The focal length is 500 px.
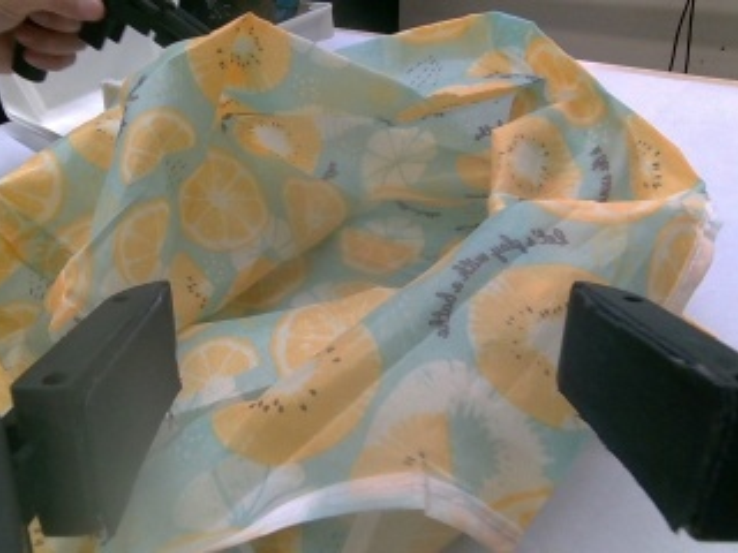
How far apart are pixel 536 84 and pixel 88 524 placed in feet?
0.692

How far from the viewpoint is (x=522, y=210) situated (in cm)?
15.6

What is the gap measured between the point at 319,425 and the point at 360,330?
0.028 m

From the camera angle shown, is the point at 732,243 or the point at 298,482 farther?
the point at 732,243

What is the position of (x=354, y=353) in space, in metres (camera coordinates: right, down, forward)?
(-0.004, 0.020, 0.133)

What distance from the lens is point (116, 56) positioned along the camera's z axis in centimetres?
53.7

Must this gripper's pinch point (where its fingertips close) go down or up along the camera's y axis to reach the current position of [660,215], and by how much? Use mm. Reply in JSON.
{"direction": "up", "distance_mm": 27}

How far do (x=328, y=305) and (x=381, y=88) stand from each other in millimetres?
101

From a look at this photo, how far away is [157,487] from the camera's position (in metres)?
0.122

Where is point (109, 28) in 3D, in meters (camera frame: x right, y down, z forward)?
(-0.186, -0.178, 0.341)

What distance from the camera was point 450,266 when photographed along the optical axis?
0.146m

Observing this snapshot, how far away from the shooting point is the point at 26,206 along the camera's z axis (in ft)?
0.597

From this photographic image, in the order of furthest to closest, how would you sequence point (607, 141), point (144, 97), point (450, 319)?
point (607, 141) → point (144, 97) → point (450, 319)

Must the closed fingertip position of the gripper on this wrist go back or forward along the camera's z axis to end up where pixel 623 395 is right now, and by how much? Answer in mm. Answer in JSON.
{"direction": "back", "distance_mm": 27}

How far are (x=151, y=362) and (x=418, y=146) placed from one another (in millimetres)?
181

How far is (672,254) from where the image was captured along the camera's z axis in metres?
0.159

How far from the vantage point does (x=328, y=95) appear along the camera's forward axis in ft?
0.712

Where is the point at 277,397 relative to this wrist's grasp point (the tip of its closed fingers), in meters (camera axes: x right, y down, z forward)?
(-0.021, 0.022, 0.012)

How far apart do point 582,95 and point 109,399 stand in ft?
0.665

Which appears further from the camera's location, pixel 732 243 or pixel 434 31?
pixel 732 243

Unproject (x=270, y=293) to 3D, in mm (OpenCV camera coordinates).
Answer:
(-48, 8, 240)

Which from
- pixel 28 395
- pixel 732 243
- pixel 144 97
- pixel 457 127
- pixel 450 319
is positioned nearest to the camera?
pixel 28 395

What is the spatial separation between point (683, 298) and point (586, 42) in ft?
4.813

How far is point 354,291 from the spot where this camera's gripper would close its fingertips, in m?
0.133

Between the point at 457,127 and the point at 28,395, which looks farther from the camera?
the point at 457,127

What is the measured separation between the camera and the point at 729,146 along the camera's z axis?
332mm

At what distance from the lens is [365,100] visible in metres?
0.221
